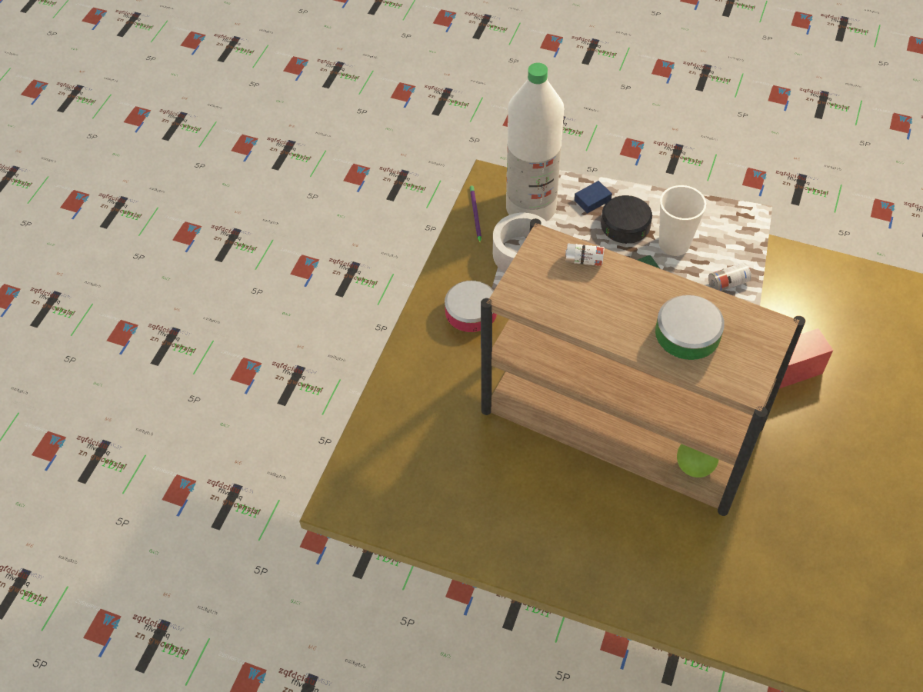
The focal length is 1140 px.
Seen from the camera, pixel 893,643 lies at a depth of 1.54 metres.
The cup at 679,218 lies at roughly 1.83 metres from the camera.
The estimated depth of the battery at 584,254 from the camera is 1.54 metres.
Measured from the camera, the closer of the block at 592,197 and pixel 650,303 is pixel 650,303.
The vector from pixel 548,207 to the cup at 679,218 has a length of 0.23 metres.
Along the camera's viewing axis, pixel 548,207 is 1.94 metres out.
